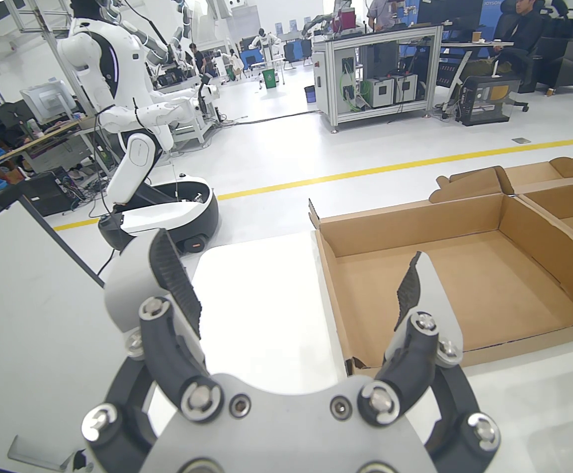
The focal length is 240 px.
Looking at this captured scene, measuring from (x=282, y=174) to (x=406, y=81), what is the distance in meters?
1.811

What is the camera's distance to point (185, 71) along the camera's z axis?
3.251 m

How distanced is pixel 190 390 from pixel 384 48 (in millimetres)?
3683

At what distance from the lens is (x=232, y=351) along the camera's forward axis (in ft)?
1.062

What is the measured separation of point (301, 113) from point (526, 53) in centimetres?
266.6

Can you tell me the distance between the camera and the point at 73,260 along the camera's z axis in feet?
1.567

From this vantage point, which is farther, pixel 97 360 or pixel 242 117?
pixel 242 117

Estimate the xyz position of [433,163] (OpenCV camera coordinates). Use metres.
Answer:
(1.221, -0.609, 1.942)

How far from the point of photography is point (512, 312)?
279mm

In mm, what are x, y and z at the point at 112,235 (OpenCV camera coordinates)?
(-1054, -7, 1407)

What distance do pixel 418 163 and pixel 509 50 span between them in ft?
6.180

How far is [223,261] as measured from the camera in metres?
0.465

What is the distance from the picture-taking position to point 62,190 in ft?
8.014

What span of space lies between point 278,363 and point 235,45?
7523mm

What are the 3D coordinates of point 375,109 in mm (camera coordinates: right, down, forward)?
(1031, -1467, 2708)

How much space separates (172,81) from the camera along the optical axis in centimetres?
314.7

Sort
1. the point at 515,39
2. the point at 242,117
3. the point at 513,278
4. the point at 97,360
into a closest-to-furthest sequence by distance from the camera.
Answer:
the point at 513,278, the point at 97,360, the point at 515,39, the point at 242,117

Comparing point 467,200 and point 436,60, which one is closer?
point 467,200

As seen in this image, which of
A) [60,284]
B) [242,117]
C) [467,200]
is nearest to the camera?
[467,200]

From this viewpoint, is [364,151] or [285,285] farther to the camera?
[364,151]

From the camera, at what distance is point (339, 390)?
6.2cm

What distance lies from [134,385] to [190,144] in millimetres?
3937

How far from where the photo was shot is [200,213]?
148.5cm
